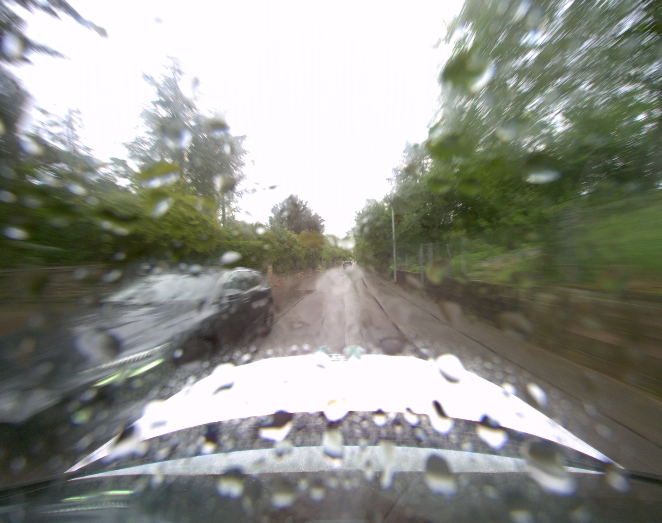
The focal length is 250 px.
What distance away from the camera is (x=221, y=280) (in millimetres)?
3926

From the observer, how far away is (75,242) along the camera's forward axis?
9649 millimetres

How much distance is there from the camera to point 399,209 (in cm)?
1831

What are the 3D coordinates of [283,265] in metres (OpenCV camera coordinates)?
(-3.25, 0.35, 15.40)

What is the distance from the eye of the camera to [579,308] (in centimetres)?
309

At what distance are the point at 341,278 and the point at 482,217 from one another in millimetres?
11775

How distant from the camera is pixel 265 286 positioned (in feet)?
18.7

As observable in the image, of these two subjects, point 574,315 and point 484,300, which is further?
point 484,300

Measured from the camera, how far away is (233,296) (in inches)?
141

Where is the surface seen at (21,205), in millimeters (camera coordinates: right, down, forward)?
(-6155, -1054, 4847)

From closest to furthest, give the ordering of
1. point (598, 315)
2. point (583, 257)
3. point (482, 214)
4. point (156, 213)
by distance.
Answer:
1. point (598, 315)
2. point (583, 257)
3. point (156, 213)
4. point (482, 214)

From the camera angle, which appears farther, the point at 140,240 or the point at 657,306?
the point at 140,240

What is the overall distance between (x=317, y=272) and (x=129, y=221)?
2453 cm

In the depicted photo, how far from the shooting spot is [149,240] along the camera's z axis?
896 cm

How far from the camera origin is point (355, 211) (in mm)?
18815

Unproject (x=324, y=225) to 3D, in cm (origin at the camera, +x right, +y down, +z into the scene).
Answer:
(-115, -367, 2694)

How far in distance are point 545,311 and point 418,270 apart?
689cm

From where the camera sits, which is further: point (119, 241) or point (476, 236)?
point (476, 236)

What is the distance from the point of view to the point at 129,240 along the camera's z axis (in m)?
9.62

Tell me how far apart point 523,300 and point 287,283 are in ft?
45.1

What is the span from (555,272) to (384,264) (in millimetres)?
16119

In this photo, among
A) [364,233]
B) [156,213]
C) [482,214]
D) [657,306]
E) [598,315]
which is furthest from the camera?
[364,233]

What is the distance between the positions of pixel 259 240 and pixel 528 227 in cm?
1499
